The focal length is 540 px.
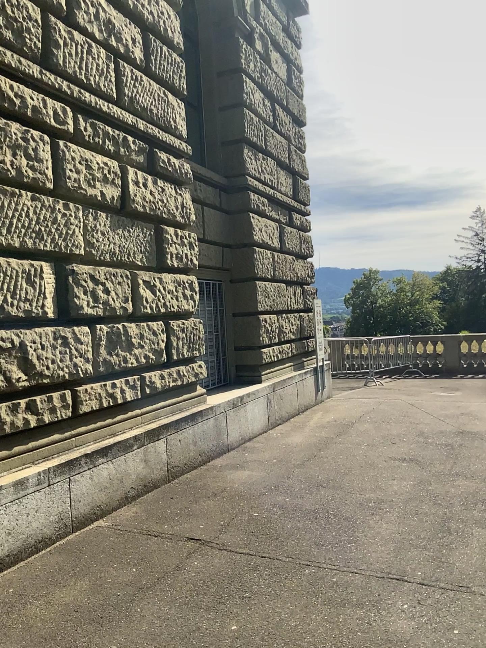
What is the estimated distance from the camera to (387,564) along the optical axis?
3344 mm

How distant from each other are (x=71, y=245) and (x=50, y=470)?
1781mm

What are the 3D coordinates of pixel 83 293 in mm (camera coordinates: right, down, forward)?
(-1336, -197, 4551)

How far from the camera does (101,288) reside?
4.76 meters

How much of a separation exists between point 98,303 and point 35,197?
3.46 ft

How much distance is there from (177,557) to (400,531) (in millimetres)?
1567

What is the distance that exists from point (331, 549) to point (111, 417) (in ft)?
7.30

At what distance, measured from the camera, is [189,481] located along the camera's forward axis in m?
4.99

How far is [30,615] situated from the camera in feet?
9.51

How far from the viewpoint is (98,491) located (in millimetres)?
4266

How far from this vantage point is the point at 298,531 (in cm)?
385

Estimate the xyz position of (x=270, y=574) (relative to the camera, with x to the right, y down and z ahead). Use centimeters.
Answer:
(18, 156, 328)

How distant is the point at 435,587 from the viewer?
307cm

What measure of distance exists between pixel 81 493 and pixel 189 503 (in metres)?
0.89

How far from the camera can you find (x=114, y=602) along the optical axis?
9.83 feet

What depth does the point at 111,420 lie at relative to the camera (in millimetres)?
4762

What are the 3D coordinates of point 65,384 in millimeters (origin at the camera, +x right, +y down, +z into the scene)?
(-1389, 535, 4254)
